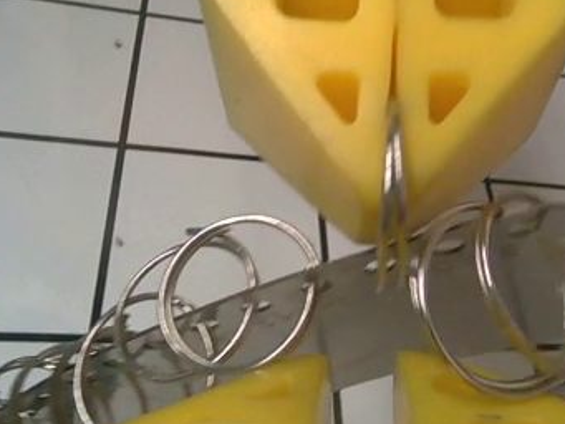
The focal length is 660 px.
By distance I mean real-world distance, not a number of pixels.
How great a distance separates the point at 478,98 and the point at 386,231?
19 millimetres

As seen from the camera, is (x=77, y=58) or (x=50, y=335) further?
(x=77, y=58)

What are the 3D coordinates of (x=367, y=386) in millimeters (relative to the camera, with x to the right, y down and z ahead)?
(37, 74, 287)

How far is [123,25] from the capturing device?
37.6cm

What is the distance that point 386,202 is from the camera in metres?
0.075

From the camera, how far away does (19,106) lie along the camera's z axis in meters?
0.332

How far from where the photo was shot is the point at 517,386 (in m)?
0.078

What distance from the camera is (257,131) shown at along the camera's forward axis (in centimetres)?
9.1

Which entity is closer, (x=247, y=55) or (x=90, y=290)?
(x=247, y=55)

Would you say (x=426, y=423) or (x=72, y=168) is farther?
(x=72, y=168)

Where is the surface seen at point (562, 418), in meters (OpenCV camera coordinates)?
(0.030, 0.022, 0.070)

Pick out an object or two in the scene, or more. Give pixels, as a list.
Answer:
- flat metal strip (360, 317)

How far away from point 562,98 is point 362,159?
39.8cm

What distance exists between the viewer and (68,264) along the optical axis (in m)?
0.293

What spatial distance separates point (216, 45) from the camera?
8.5cm

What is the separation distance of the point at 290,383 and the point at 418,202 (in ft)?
0.090

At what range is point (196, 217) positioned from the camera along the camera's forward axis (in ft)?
1.042

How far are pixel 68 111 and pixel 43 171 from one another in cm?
3.8
